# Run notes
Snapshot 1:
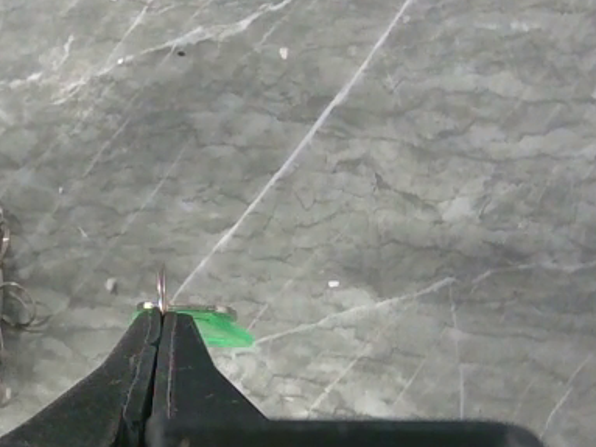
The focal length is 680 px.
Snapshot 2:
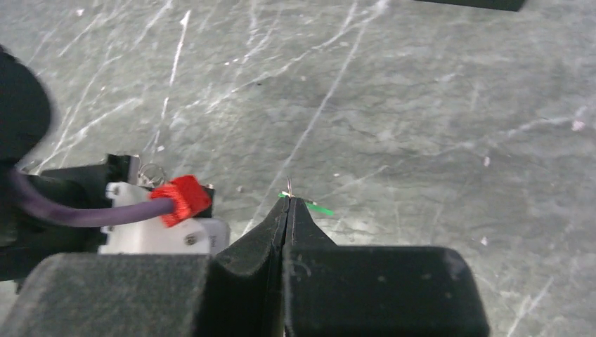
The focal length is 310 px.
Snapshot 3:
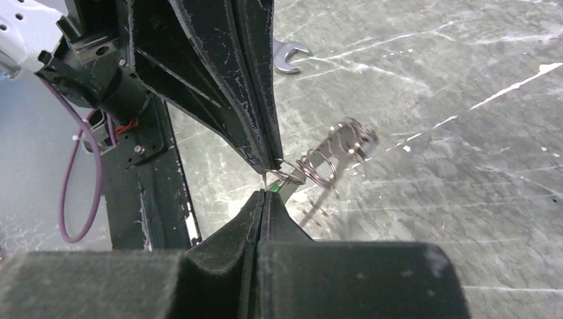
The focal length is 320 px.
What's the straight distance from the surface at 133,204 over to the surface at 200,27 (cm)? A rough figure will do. 37 centimetres
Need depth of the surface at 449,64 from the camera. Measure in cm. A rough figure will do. 36 centimetres
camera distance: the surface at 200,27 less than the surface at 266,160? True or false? True
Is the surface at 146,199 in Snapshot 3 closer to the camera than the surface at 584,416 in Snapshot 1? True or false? False
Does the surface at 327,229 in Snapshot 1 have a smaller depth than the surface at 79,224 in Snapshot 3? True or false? True
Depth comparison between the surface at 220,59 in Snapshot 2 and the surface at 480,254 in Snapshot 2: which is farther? The surface at 220,59 in Snapshot 2
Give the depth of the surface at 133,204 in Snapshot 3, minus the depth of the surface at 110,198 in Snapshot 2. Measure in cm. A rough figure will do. 24 centimetres
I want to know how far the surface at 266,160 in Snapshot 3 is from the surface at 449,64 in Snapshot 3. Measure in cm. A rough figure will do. 31 centimetres
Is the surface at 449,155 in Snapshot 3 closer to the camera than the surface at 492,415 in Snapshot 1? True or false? False
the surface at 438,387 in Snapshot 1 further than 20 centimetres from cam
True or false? True
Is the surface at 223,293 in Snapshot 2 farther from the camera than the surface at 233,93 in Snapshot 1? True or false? False
